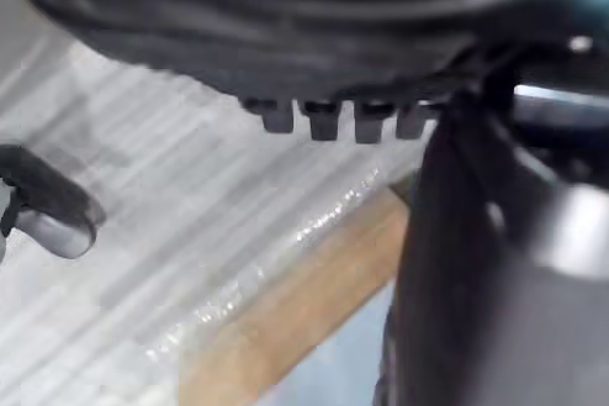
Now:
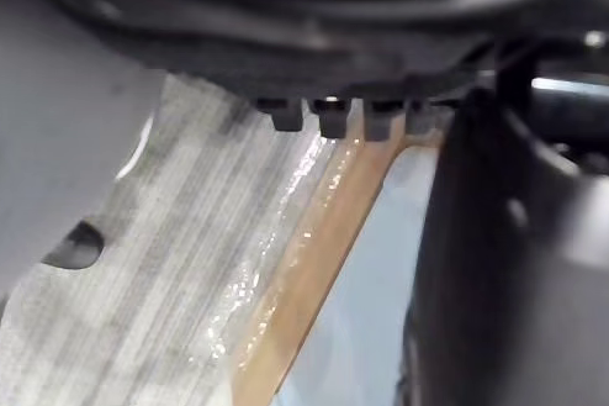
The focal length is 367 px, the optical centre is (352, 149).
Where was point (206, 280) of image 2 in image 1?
[189, 288]
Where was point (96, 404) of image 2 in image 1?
[48, 367]
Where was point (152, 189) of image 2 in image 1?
[180, 201]
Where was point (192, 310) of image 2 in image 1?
[166, 309]
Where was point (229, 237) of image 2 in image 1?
[224, 258]
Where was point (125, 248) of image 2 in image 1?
[134, 243]
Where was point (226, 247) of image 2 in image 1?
[217, 265]
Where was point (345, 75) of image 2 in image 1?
on the gripper
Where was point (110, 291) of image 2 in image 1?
[105, 275]
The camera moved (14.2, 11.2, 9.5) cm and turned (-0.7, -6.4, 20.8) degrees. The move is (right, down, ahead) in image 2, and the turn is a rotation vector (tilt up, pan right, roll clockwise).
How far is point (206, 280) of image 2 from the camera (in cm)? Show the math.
Match in image 1: (189, 288)
Lens distortion: small
Corrected for the turn = (189, 288) rotated by (0.7, 6.4, -20.8) degrees = (292, 318)
Parallax in x = 292 - 206 = 86 px
Pixels from centre = 292 - 352 = -60 px
Depth = (focal length · move right - pixels from centre · move ahead) / parallax = (367 · 14.2 - (-60) · 9.5) / 86 = (5211.4 - (-570)) / 86 = 5781.4 / 86 = 67.2 cm
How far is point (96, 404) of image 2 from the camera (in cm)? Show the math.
Match in image 1: (48, 367)
Lens distortion: small
Corrected for the turn = (48, 367) rotated by (0.7, 6.4, -20.8) degrees = (199, 426)
Parallax in x = 199 - 96 = 103 px
Pixels from centre = 199 - 352 = -153 px
Depth = (focal length · move right - pixels from centre · move ahead) / parallax = (367 · 14.2 - (-153) · 9.5) / 103 = (5211.4 - (-1453.5)) / 103 = 6664.9 / 103 = 64.7 cm
